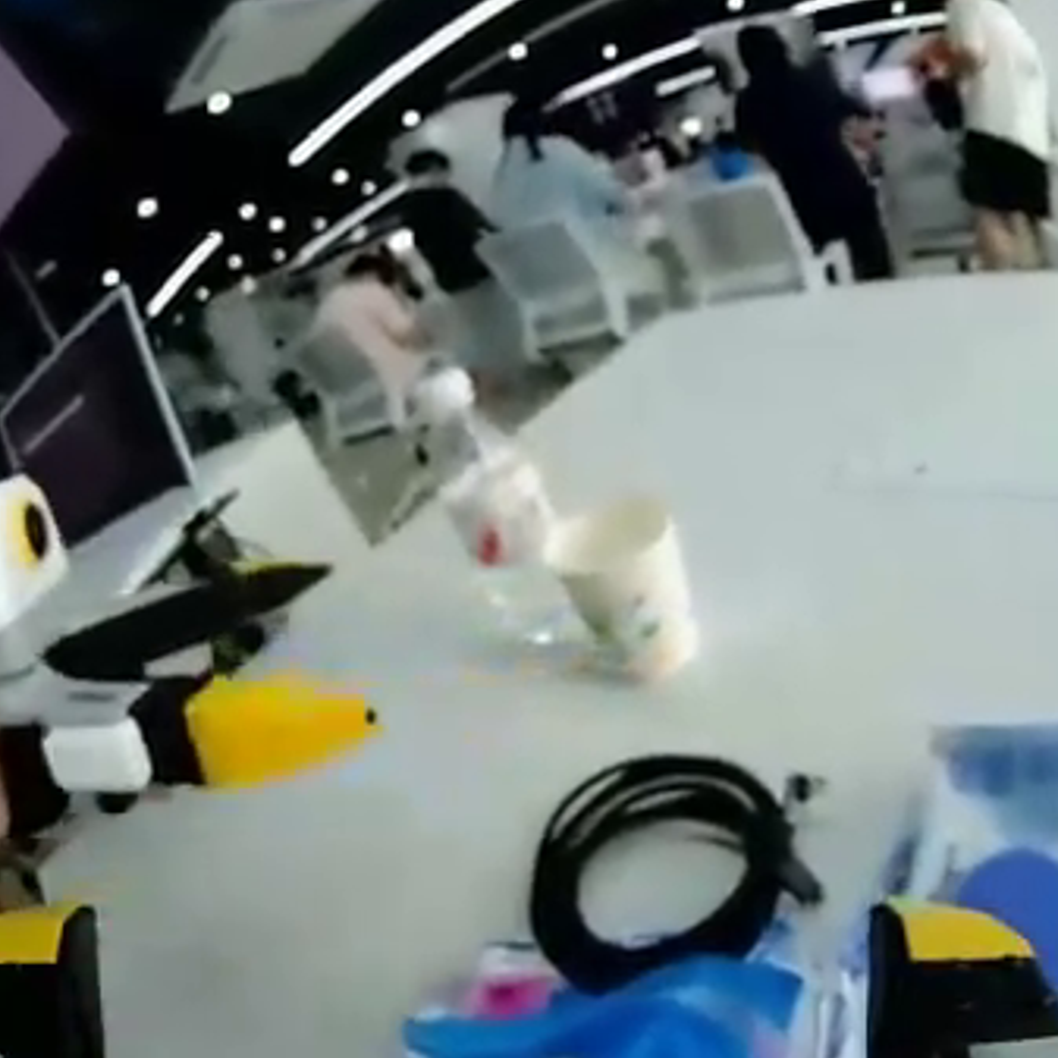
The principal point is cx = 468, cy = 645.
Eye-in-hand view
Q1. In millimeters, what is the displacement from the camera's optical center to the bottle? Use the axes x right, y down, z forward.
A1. (6, -79, 360)

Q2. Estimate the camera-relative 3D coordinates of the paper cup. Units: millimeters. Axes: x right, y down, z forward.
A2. (72, -16, 309)

